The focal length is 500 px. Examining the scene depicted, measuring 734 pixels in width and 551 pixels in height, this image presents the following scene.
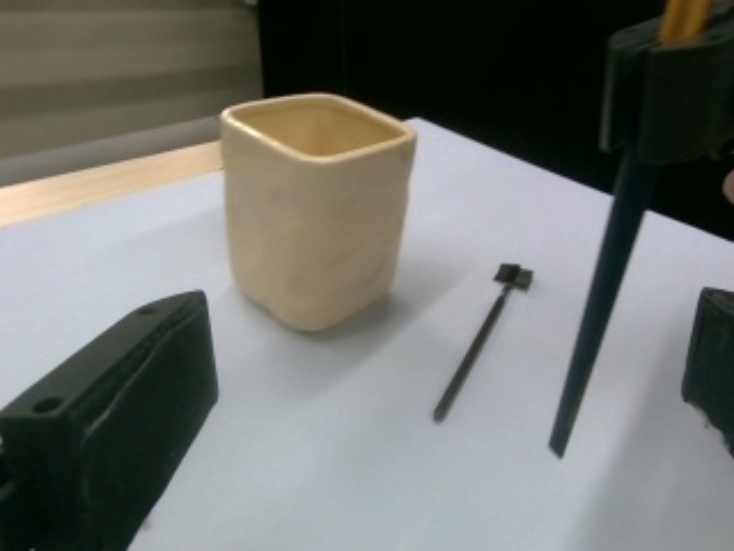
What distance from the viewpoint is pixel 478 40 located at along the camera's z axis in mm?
909

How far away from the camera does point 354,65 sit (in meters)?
1.209

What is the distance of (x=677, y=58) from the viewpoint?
0.277 ft

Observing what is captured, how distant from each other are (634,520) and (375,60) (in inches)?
43.89

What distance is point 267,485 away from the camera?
21.4cm

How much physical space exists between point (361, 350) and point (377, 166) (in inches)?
4.10

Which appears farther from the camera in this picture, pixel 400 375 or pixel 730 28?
pixel 400 375

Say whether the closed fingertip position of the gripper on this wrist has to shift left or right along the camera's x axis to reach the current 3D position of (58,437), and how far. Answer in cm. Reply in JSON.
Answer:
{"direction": "left", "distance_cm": 5.1}

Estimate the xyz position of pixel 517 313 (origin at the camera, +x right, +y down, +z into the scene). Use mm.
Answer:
(101, 25, 327)

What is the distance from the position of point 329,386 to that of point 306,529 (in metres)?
0.075

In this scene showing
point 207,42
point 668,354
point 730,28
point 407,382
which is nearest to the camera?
point 730,28

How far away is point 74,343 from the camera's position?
268mm

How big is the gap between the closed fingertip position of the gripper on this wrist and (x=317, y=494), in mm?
137

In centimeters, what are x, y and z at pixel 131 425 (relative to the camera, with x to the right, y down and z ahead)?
(-3.1, 2.0, 6.8)

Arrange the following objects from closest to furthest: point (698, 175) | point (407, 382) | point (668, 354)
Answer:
1. point (407, 382)
2. point (668, 354)
3. point (698, 175)

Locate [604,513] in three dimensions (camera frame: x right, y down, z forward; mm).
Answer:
(107, 107, 215)

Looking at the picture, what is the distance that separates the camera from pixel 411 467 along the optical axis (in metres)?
0.227

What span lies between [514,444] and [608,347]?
111 millimetres

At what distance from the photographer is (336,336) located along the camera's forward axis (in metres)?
0.292

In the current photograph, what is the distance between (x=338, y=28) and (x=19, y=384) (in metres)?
1.131

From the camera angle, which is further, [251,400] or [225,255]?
[225,255]

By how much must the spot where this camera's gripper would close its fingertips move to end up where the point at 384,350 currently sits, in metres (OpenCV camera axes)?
(-0.007, 0.035, 0.174)

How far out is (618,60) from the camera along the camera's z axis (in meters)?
0.092

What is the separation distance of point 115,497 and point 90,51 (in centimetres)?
154.6

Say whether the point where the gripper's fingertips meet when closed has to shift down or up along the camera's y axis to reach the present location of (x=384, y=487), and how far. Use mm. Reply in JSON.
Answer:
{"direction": "down", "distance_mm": 85}

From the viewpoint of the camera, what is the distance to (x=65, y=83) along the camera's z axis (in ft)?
4.305
